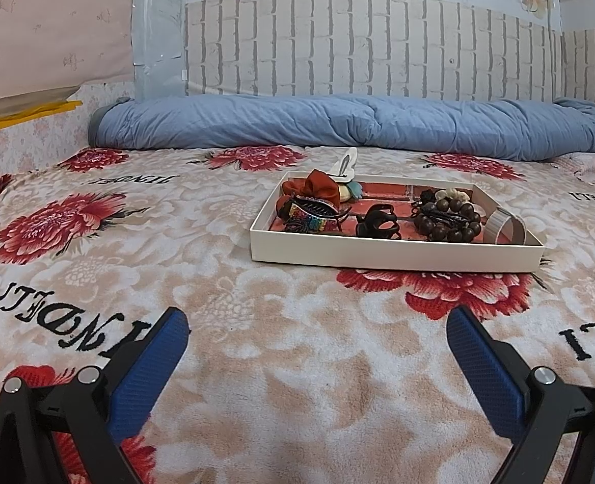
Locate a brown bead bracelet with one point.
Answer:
[451,221]

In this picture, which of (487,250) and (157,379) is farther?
(487,250)

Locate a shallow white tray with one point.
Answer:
(392,256)

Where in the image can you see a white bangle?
(507, 226)

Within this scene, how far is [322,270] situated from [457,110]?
34.25 inches

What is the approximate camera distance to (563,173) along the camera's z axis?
28.03 inches

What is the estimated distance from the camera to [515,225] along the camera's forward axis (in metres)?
0.34

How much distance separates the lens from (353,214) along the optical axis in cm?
44.1

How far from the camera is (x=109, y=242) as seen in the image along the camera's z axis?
0.36 metres

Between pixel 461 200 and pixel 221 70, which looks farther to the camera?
pixel 221 70

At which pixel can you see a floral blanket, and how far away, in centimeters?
(265, 381), 19.4 centimeters

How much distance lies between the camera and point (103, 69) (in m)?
0.94

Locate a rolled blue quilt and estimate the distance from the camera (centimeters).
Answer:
(356, 126), 86.1 centimeters

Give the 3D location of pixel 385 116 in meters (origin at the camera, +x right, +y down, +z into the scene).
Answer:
(0.261, -0.373, 0.859)

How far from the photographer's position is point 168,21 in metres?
1.09

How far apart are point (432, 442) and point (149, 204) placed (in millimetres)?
499

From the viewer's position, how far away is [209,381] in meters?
0.19

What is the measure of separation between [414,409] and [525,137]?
3.259ft

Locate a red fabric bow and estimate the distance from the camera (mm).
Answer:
(321,183), 414 mm

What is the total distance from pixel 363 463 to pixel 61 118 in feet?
3.88

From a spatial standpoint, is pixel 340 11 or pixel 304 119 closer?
pixel 304 119

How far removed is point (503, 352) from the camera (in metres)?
0.07

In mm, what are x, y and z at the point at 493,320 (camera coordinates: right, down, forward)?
(172, 72, 234)
